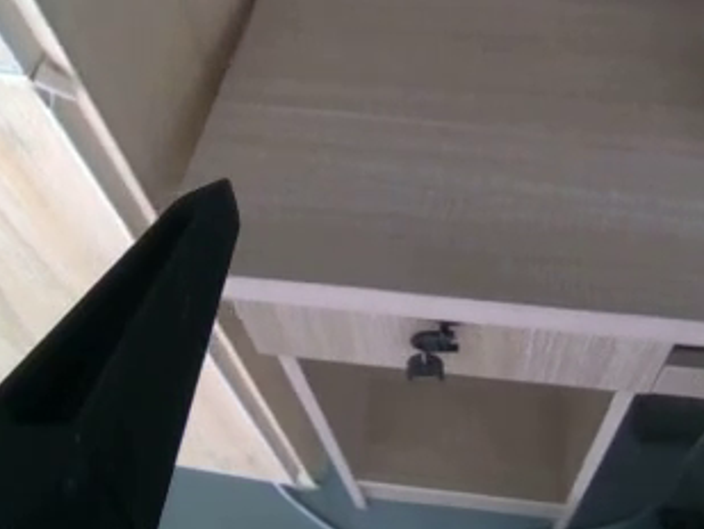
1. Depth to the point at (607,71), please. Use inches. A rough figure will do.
The depth is 20 inches.
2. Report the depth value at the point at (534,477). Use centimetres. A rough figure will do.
Looks like 95 centimetres.
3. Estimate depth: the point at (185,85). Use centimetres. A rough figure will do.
About 53 centimetres from the camera.
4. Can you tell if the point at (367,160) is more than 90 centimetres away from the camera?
no
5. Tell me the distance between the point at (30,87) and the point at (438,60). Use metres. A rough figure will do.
I get 0.26 metres.
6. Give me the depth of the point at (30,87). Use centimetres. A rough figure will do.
Roughly 41 centimetres.
